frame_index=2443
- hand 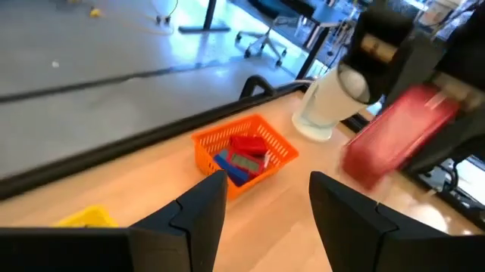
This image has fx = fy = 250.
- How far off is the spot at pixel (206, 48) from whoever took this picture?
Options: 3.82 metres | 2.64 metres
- 2.64 metres
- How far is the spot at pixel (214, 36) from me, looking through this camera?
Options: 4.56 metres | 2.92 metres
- 2.92 metres
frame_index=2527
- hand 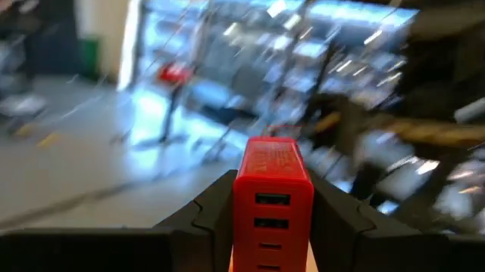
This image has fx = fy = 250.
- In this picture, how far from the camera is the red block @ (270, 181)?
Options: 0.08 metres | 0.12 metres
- 0.08 metres
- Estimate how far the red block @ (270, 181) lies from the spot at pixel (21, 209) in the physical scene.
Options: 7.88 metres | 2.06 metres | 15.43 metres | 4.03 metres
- 2.06 metres
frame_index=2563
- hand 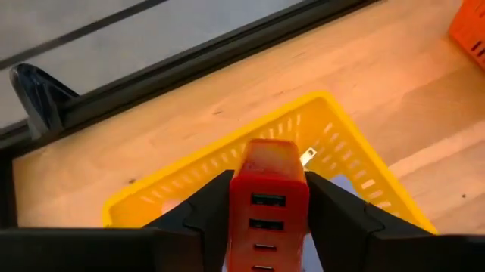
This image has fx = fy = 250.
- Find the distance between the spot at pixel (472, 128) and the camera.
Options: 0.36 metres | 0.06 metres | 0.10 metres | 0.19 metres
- 0.19 metres
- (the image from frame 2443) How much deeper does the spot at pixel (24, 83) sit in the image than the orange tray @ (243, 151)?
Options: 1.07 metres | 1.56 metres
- 1.07 metres
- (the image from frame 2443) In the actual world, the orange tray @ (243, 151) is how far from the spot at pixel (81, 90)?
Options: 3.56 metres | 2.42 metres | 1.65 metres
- 1.65 metres
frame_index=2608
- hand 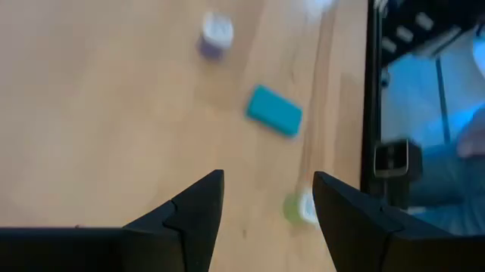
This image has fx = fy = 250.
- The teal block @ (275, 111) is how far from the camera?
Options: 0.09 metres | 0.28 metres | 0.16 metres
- 0.28 metres
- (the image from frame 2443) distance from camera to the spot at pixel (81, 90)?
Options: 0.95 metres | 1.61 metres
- 1.61 metres
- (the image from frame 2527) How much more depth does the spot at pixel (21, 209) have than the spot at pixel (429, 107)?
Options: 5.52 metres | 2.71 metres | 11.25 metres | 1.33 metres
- 1.33 metres
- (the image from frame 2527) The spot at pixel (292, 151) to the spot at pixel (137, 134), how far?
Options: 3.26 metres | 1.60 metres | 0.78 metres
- 3.26 metres
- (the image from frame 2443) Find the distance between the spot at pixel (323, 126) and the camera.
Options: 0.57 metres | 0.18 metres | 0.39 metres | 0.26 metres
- 0.57 metres
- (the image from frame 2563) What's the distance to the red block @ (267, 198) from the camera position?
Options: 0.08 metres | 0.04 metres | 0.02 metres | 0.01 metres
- 0.08 metres
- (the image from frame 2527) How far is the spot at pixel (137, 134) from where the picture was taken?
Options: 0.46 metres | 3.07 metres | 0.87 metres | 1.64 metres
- 3.07 metres
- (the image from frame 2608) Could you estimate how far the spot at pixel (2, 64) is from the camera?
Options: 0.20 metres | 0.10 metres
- 0.20 metres
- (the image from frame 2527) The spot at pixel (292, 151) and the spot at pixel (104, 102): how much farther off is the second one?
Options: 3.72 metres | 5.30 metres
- 3.72 metres
